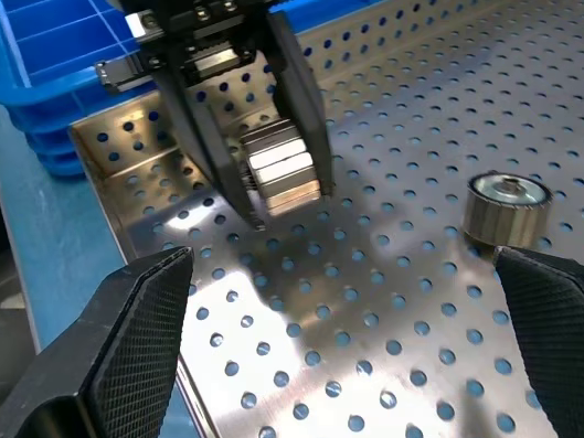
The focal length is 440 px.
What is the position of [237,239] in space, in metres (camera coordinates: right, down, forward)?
(-0.028, 0.011, 0.222)

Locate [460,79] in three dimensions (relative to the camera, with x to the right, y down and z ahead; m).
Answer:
(0.114, -0.094, 0.292)

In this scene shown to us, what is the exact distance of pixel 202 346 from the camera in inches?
7.36

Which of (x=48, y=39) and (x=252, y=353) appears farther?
(x=48, y=39)

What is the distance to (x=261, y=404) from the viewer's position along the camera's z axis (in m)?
0.17

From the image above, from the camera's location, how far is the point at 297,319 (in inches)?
7.57

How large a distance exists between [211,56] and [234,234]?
8.8 cm

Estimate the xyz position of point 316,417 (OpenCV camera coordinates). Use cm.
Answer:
(0.9, 7.6, 16.6)

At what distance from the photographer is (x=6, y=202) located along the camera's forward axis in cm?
25.6

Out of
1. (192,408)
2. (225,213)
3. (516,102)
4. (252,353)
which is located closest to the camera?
(192,408)

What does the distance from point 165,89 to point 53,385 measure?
0.14 metres

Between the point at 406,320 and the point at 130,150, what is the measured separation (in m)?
0.18

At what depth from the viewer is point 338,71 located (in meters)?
0.31

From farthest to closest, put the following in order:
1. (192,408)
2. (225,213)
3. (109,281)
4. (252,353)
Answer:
(225,213)
(252,353)
(192,408)
(109,281)

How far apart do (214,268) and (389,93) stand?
0.549 ft

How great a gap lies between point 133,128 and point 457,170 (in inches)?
7.28

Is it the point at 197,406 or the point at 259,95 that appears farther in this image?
the point at 259,95

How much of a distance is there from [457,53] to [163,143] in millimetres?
217

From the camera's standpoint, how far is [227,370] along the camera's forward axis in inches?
7.18

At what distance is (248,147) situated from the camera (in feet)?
0.56

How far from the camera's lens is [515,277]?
93 mm

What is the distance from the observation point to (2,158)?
281 millimetres

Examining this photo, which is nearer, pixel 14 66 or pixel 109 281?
pixel 109 281
